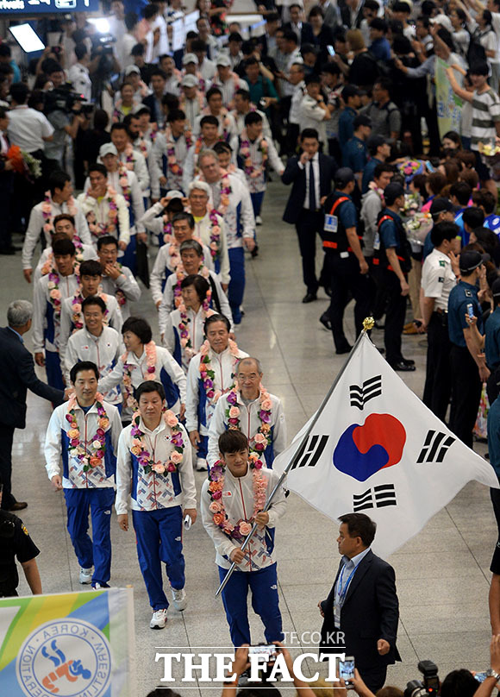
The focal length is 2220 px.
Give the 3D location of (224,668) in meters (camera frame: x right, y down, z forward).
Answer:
(-0.14, 1.82, 12.62)

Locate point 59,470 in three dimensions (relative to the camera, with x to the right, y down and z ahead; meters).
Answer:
(-1.30, 0.83, 15.06)

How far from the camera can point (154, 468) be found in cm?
1427

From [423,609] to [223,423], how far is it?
6.11ft

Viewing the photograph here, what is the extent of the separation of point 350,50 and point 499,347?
2049cm

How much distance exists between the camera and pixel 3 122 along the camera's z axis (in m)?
29.4

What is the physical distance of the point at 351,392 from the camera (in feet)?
41.9

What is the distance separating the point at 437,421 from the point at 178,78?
2348cm

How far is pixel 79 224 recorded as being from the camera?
75.5 feet

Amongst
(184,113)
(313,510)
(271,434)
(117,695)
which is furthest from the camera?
(184,113)

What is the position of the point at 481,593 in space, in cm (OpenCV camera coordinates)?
(159, 168, 1523)

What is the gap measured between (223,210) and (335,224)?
5.70ft

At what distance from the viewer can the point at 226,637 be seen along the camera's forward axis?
14422 millimetres

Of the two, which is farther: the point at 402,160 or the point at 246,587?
the point at 402,160

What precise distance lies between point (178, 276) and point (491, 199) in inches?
136

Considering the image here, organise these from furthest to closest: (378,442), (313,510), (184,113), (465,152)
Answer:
(184,113) → (465,152) → (313,510) → (378,442)

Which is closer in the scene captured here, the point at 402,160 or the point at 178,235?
the point at 178,235

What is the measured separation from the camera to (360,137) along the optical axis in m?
28.1

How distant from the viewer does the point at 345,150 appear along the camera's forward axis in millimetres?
28578

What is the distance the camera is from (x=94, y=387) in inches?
606

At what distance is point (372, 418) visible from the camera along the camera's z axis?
12.7 m

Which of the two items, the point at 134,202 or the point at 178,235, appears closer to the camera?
the point at 178,235

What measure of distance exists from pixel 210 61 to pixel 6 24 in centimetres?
656
